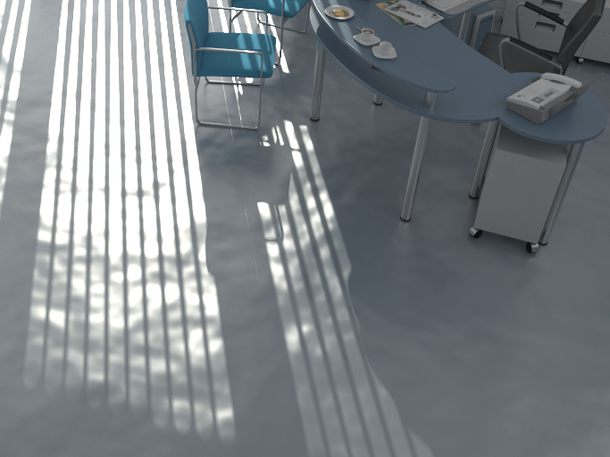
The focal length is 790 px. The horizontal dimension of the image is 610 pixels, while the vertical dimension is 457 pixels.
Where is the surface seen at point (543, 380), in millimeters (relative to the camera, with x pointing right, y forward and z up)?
(1103, 3656, -704)

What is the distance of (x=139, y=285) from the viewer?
392 cm

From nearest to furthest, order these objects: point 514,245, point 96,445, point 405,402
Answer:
1. point 96,445
2. point 405,402
3. point 514,245

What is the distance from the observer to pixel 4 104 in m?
4.95

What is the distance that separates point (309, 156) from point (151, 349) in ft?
5.53

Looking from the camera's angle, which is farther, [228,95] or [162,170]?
[228,95]

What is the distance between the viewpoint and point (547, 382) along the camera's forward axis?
12.0 ft

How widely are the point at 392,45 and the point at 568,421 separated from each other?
2009mm

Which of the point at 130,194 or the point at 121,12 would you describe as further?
the point at 121,12

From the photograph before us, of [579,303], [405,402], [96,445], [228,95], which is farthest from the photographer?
[228,95]

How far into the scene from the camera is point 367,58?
394 cm

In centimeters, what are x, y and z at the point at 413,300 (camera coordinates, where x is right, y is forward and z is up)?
(55, 397, -36)

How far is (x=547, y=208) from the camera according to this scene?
408 cm

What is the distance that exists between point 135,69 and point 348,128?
1.53 meters

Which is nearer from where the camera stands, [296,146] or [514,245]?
[514,245]

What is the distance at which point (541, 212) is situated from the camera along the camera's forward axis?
4.11 meters

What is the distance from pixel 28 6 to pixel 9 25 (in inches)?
11.8

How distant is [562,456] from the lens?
11.0 feet

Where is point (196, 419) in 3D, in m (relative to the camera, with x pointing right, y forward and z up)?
(-0.46, 3.38, -0.81)

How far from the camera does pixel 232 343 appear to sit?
3691 millimetres

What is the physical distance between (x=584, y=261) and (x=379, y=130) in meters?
1.53

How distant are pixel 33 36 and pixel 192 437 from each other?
3498 mm

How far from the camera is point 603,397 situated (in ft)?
11.8
